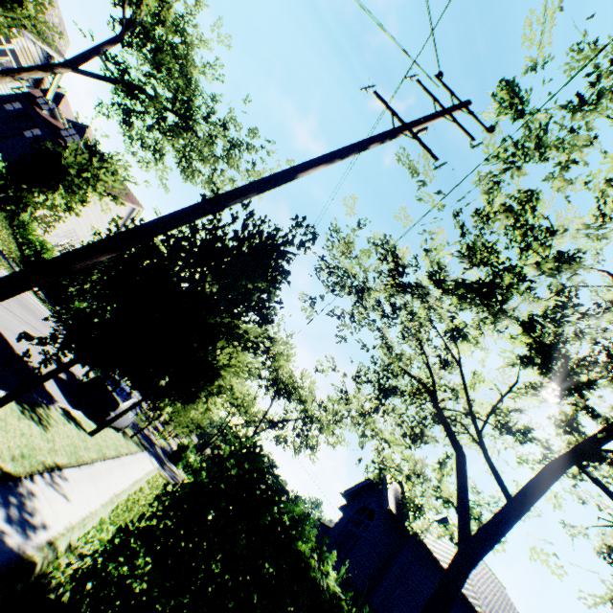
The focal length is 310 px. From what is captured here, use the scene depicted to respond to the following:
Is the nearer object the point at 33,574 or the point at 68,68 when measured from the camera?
the point at 33,574

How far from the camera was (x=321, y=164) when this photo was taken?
5.25m

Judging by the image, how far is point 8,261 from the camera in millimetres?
17766

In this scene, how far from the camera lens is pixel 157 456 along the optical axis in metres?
23.3

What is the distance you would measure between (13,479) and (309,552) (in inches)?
197

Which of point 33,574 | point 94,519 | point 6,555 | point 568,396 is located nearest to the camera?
point 6,555

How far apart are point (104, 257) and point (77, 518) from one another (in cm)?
592

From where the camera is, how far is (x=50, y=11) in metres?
24.7

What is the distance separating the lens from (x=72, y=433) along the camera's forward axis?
905 centimetres

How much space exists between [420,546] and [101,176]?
75.3 ft

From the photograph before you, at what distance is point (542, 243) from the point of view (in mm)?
8234

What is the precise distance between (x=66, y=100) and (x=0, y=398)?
45.2 metres

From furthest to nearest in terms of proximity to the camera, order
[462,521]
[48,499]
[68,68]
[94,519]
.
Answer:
[68,68], [462,521], [94,519], [48,499]

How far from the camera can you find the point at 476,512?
8.09 meters

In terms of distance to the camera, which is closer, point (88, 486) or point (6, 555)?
point (6, 555)

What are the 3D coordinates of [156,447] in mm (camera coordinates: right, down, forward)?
(-12677, 11948, 25922)

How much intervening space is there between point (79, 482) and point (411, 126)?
440 inches

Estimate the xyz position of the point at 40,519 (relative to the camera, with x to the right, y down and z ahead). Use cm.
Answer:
(-437, 351, 504)

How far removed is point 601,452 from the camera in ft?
21.5

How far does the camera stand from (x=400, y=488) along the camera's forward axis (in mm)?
17656

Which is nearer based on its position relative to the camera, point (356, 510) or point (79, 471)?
point (79, 471)

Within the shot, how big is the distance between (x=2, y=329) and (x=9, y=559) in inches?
339

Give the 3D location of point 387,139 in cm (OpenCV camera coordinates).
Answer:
(164, -338, 621)
